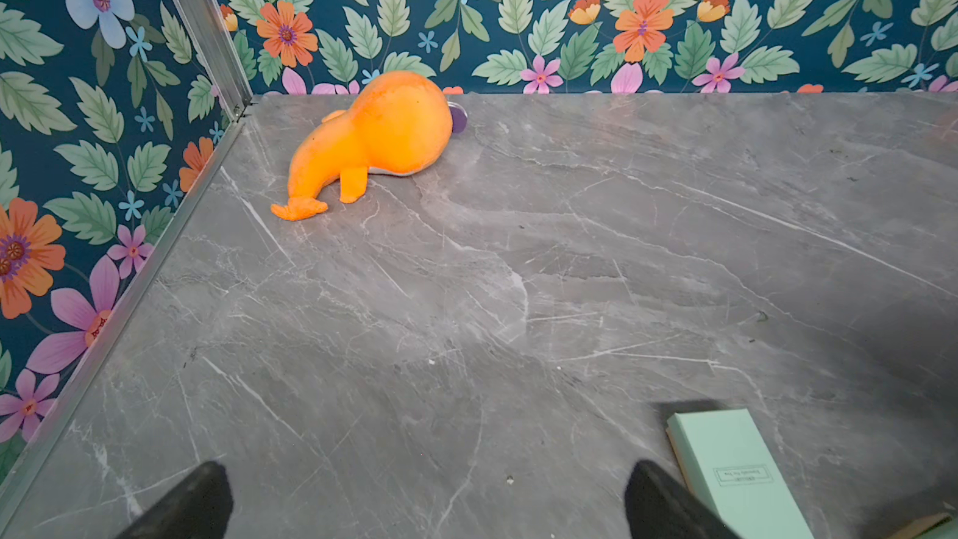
Projected onto the approach axis, the distance from the fingertips to the mint-green box at pixel (732, 474) comes to 11.3 centimeters.
The distance separating the orange plush toy from the fingertips is 38.5 centimeters.
To line the gripper up with the mint-green box at pixel (732, 474), it needs to move 19.2 centimeters right.
